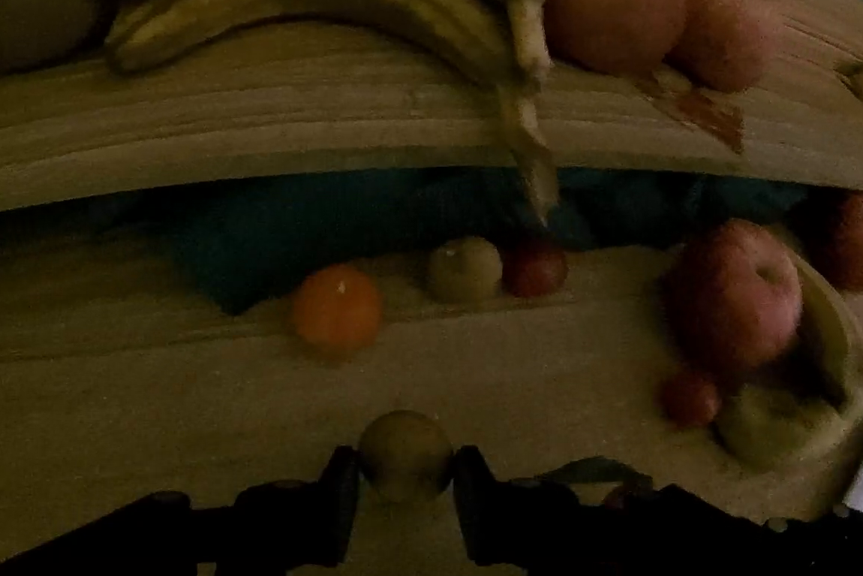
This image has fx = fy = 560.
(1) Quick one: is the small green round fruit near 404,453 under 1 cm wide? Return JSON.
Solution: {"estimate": false}
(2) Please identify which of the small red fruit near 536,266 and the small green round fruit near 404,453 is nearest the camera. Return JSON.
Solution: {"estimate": "small green round fruit"}
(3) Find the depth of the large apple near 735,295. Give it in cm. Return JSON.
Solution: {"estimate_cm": 19.7}
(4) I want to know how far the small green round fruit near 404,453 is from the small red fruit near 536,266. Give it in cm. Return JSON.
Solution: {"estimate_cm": 10.2}
